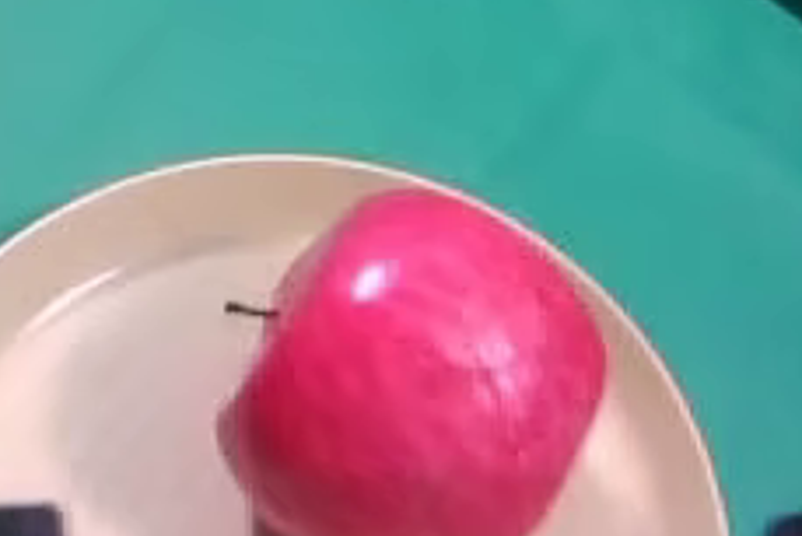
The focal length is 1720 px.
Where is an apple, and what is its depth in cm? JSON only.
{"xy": [411, 411], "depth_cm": 31.4}
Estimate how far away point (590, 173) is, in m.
0.43
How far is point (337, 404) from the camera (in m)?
0.32
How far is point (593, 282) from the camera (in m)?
0.39
